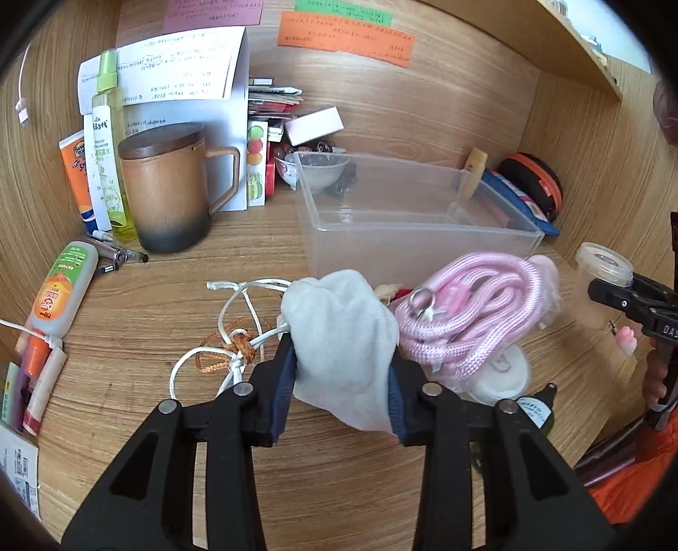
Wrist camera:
Q: Compute the depth of the surface at (x=219, y=279) in camera coordinates. Answer in a sentence.
A: I'd estimate 0.213 metres.
Q: Locate a white round lid and estimate the distance from the camera (m).
A: (x=504, y=372), 0.148 metres
Q: At which pixel can you see a white cloth pouch, and how far away, in m?
A: (x=339, y=322), 0.106 metres
Q: How much farther into the scene does the surface at (x=357, y=282) lie than the surface at (x=412, y=434)? Answer in a sentence.
A: The surface at (x=357, y=282) sits 0.055 metres further back.
Q: Quick one: depth of the small dark bottle? Tell me briefly.
A: 0.111 metres or so.
